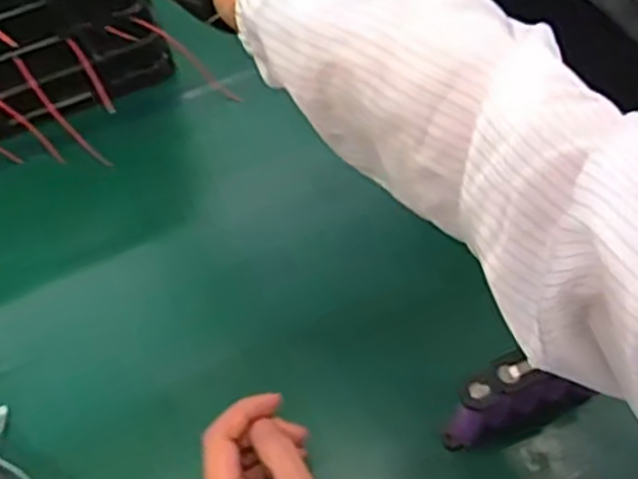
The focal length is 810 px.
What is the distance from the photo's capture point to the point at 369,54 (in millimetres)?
355

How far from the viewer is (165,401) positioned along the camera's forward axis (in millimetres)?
600

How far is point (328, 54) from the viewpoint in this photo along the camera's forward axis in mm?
360

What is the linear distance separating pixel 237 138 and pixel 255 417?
353 mm

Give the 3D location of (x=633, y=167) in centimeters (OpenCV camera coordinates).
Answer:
(11.6, -2.7, 29.1)

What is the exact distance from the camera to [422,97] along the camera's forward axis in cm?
34.6

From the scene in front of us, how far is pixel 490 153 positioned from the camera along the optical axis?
1.075 feet

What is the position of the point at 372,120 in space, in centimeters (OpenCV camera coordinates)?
(2.5, -5.4, 36.6)

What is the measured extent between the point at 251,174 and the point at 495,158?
18.80 inches

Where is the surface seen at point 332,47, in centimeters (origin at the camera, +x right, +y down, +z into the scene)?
(0.6, -8.5, 35.9)

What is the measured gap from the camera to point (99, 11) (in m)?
0.650

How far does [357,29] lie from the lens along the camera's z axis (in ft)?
1.188

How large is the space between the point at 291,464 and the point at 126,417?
0.556 feet

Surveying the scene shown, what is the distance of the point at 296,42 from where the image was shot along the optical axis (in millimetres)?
365

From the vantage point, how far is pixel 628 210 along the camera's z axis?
270 millimetres

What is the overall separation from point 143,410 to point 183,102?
313mm
